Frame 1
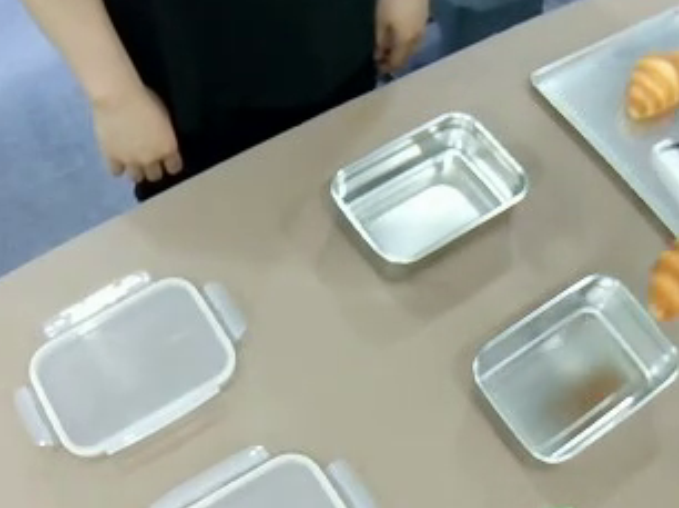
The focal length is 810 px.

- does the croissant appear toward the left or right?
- right
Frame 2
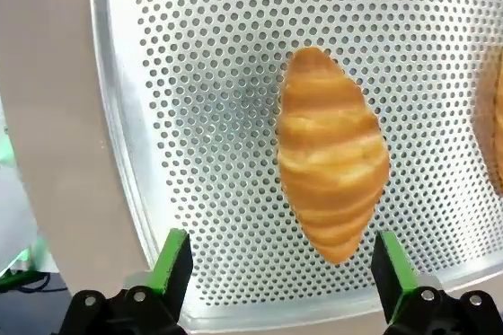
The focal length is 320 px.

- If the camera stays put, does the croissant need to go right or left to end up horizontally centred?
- left
